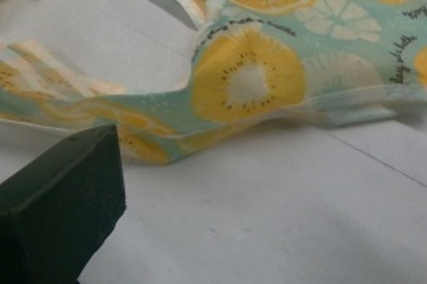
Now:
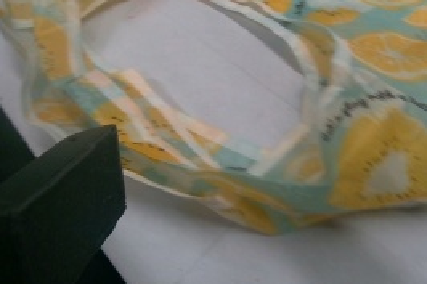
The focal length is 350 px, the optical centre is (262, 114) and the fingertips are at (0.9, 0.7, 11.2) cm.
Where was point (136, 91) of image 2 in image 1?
[35, 56]
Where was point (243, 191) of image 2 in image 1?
[121, 116]
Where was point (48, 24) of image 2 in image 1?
out of view
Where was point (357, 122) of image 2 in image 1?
[215, 41]
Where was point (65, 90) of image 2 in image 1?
out of view
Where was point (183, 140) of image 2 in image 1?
[80, 92]
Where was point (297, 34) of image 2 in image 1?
out of view
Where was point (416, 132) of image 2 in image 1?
[272, 47]
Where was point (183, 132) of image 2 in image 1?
[81, 87]
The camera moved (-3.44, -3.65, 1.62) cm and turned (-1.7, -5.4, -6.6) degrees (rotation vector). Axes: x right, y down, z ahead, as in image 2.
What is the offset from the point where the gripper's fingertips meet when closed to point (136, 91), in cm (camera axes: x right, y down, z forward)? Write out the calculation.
Same point in image 1: (35, 56)
Lens distortion: small
With the camera's turn undone = (35, 56) rotated by (1.7, 5.4, 6.6) degrees = (86, 26)
Disparity in y = 26 − 91 = -65 px
Pixels from centre = 26 − 114 = -88 px
Depth = (focal length × move down − pixels from centre × move ahead) ÷ disparity = (350 × (-3.65) − (-88) × 1.62) ÷ (-65) = (-1277.5 − (-142.56)) ÷ (-65) = -1134.94 ÷ (-65) = 17.5 cm
Right of the camera = (x − centre x) × depth ÷ focal length = (136 − 262) × 17.5 ÷ 350 = -6.3 cm
Down from the camera = (y − centre y) × depth ÷ focal length = (91 − 114) × 17.5 ÷ 350 = -1.1 cm
Offset = (right, down, depth) − fingertips = (-6.3, -1.1, 17.5) − (0.9, 0.7, 11.2) = (-7.2, -1.8, 6.3) cm
Between the fingers? no
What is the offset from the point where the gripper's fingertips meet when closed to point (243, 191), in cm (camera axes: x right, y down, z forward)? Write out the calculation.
Same point in image 1: (121, 116)
Lens distortion: small
With the camera's turn undone = (121, 116) rotated by (1.7, 5.4, 6.6) degrees = (159, 92)
Disparity in y = 92 − 191 = -99 px
Pixels from centre = 92 − 114 = -22 px
Depth = (focal length × move down − pixels from centre × move ahead) ÷ disparity = (350 × (-3.65) − (-22) × 1.62) ÷ (-99) = (-1277.5 − (-35.64)) ÷ (-99) = -1241.86 ÷ (-99) = 12.5 cm
Right of the camera = (x − centre x) × depth ÷ focal length = (243 − 262) × 12.5 ÷ 350 = -0.7 cm
Down from the camera = (y − centre y) × depth ÷ focal length = (191 − 114) × 12.5 ÷ 350 = 2.8 cm
Offset = (right, down, depth) − fingertips = (-0.7, 2.8, 12.5) − (0.9, 0.7, 11.2) = (-1.6, 2.1, 1.3) cm
Between the fingers? no
